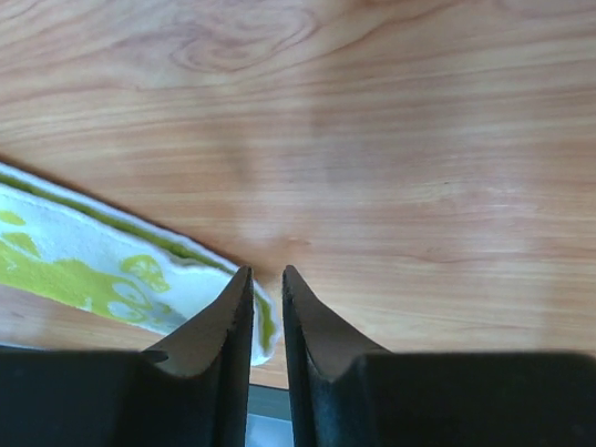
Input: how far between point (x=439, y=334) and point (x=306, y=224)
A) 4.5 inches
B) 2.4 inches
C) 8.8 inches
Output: A) 4.5 inches
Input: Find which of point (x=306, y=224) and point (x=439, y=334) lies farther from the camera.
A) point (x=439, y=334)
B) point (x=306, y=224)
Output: A) point (x=439, y=334)
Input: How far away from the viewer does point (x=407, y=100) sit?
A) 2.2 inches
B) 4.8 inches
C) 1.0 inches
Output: B) 4.8 inches
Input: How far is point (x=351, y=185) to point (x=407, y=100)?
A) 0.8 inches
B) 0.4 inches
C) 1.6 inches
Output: C) 1.6 inches
